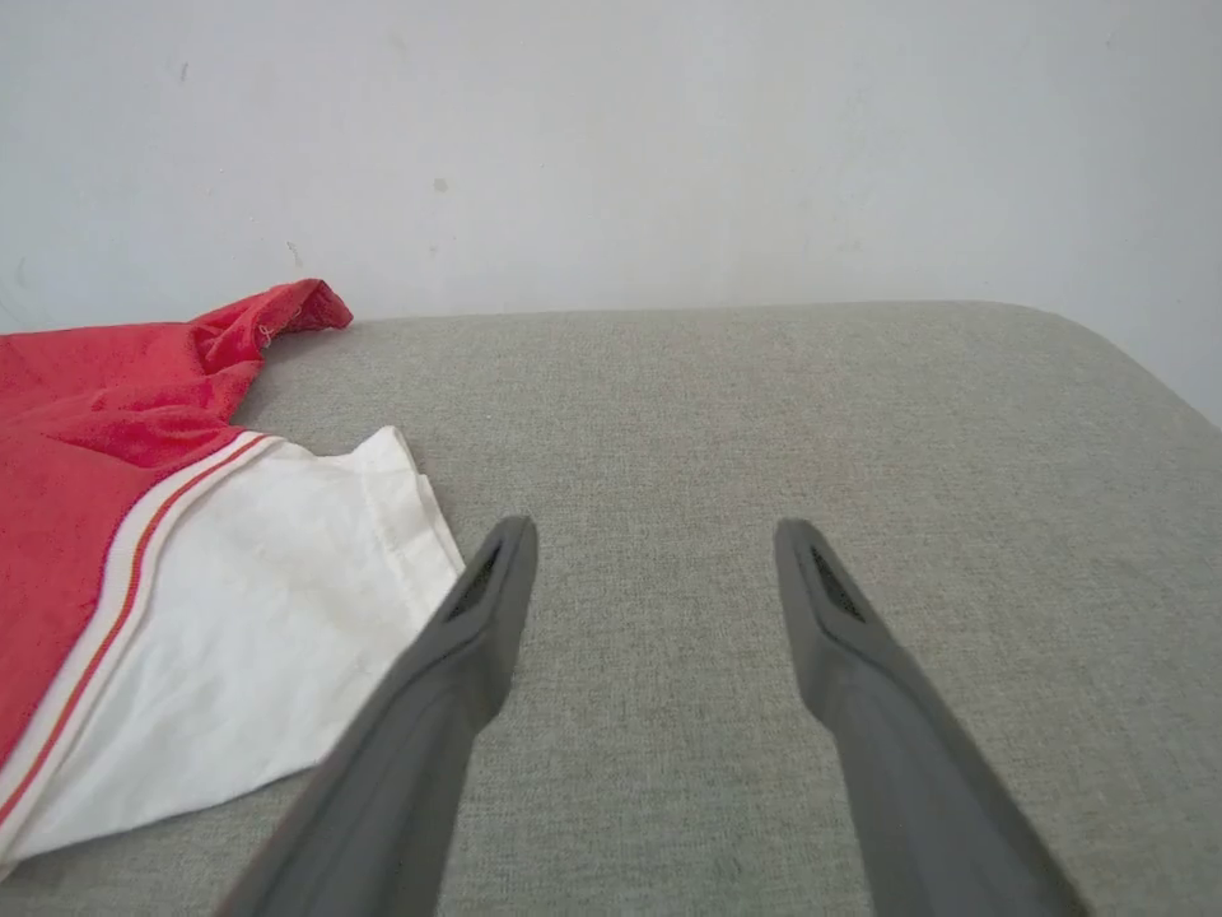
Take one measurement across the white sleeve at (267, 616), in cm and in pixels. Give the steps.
Real span: about 16.2 cm
Opposite edges: (98, 837), (404, 439)
Apparent span = sqrt((404 - 98)^2 + (837 - 439)^2) = 502 px
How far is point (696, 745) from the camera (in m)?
0.18
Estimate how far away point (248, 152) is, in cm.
43.0
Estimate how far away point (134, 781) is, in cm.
15.8
